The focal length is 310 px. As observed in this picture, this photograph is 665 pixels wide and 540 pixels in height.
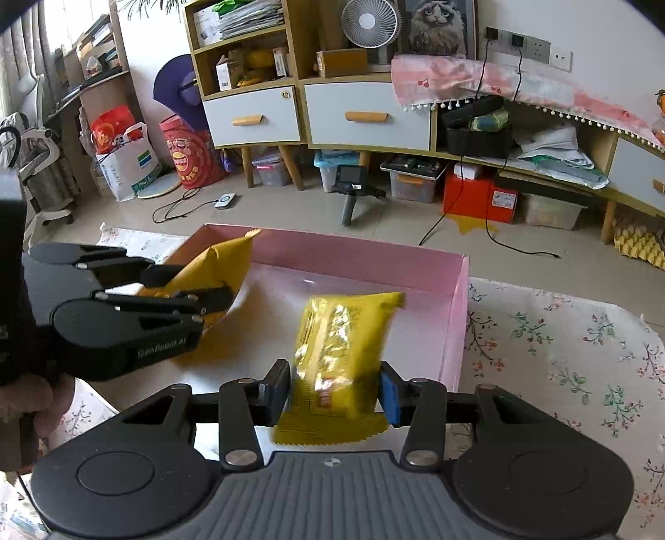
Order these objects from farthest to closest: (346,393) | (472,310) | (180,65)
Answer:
(180,65) → (472,310) → (346,393)

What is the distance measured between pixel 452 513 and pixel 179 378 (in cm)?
23.1

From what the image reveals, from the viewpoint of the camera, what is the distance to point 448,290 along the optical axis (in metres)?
0.238

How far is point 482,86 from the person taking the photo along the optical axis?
0.589m

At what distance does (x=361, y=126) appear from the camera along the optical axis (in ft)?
2.602

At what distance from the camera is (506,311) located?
23.2 cm

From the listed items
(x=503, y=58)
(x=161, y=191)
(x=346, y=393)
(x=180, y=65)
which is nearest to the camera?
(x=346, y=393)

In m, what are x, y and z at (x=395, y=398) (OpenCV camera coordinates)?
(0.020, 0.034, 0.095)

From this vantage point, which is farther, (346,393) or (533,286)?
(533,286)

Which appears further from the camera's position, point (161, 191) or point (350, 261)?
point (161, 191)

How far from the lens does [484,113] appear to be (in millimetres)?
625

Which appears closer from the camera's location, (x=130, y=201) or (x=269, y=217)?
(x=269, y=217)

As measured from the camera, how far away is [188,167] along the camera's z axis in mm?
1160

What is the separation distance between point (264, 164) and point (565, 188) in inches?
40.05

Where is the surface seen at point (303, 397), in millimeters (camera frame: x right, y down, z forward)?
(-13, 43, 122)

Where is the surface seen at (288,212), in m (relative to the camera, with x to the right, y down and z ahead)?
(-0.151, -0.266, 0.988)

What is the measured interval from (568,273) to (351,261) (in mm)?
767

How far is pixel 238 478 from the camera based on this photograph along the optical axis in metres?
0.049

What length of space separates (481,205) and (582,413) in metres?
0.807

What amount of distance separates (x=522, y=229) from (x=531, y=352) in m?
0.788

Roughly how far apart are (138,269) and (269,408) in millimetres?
175

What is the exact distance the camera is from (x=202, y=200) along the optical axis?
1.136 meters

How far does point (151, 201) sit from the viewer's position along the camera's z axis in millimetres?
1251
